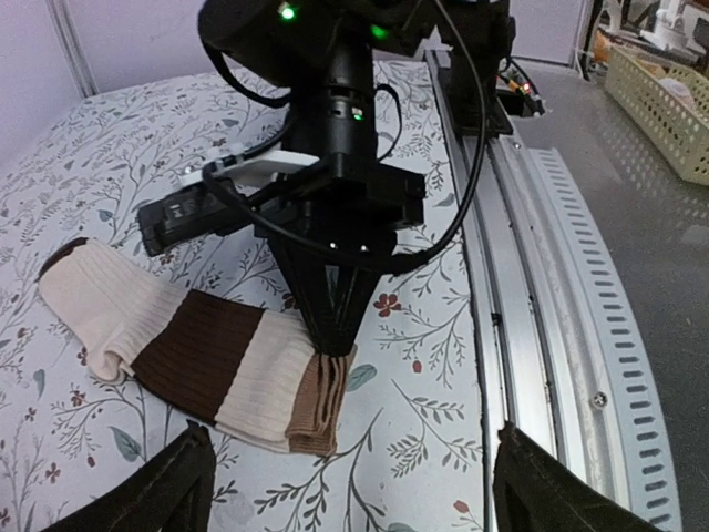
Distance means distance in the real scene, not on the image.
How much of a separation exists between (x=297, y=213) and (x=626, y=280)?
0.836ft

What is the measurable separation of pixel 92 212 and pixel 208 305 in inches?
8.75

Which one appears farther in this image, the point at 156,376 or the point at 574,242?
the point at 574,242

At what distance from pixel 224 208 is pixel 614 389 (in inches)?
9.93

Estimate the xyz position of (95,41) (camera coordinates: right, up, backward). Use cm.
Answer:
(-55.2, 47.4, -59.2)

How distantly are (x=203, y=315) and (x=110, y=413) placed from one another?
96 mm

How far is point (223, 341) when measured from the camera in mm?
229

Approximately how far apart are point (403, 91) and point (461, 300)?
339 millimetres

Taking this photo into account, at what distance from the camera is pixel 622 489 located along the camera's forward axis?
150mm

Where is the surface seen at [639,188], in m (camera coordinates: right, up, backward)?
(0.311, 0.077, -0.320)

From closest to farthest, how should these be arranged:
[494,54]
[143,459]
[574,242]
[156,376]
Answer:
[143,459] → [156,376] → [574,242] → [494,54]

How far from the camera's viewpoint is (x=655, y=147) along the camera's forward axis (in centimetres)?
38.0

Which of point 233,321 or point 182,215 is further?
point 233,321

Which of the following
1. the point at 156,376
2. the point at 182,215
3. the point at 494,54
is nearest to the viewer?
the point at 182,215

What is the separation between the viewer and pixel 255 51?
6.47 inches

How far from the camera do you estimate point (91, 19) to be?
550 mm

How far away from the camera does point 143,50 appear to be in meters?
0.620

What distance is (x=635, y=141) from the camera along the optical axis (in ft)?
1.272

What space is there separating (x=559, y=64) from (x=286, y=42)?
637 mm

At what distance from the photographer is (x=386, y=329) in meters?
0.237

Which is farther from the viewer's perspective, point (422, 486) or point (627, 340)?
point (627, 340)

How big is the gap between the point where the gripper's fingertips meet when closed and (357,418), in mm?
112

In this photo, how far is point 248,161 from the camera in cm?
17.6

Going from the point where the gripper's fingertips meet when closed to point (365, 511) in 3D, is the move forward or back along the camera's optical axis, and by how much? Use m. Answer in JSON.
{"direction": "forward", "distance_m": 0.071}

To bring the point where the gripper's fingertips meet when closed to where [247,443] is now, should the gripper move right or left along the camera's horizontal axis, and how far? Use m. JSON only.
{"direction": "left", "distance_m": 0.059}

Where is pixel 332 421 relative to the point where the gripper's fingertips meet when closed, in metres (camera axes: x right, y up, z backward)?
(-0.010, -0.035, -0.097)

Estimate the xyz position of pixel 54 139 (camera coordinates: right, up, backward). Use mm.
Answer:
(-522, 214, -500)
